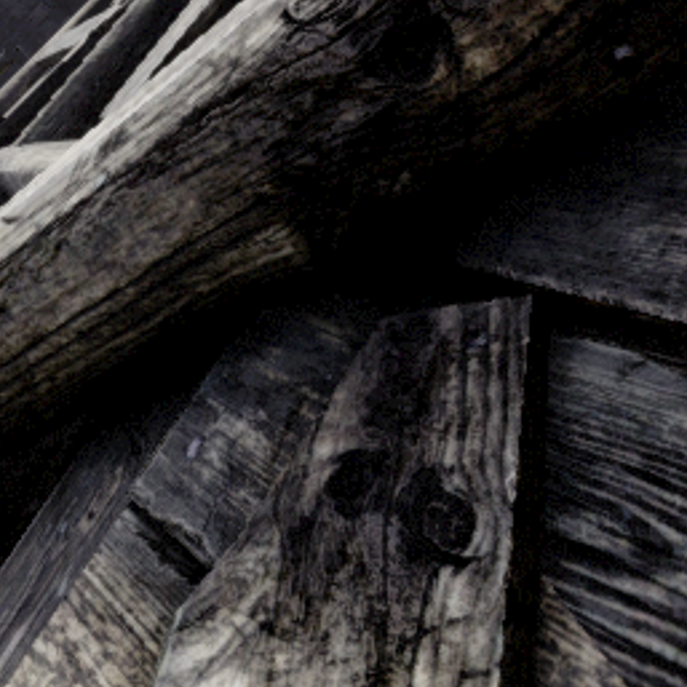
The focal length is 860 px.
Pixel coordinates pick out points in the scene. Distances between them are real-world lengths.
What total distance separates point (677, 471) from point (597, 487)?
3.4 inches

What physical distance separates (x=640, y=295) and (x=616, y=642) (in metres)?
0.37

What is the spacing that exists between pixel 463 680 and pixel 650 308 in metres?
0.44

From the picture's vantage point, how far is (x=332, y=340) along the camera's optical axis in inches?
52.1

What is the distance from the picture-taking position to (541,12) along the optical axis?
2.99ft

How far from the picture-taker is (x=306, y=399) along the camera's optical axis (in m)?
1.29

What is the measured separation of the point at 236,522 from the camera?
4.06ft

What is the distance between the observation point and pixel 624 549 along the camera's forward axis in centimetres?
93

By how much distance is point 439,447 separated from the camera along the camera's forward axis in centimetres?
107

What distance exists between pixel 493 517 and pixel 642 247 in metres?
0.37

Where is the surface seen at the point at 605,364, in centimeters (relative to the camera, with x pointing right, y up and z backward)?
(31, -2, -104)

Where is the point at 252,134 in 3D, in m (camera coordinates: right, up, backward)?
(-0.12, 0.29, -1.13)

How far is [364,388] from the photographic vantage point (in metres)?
1.19

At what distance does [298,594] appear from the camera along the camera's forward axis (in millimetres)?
1077

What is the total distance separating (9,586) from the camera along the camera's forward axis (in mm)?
1593

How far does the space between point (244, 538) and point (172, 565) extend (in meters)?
0.18

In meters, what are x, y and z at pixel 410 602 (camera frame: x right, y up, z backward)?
(0.07, -0.26, -0.98)
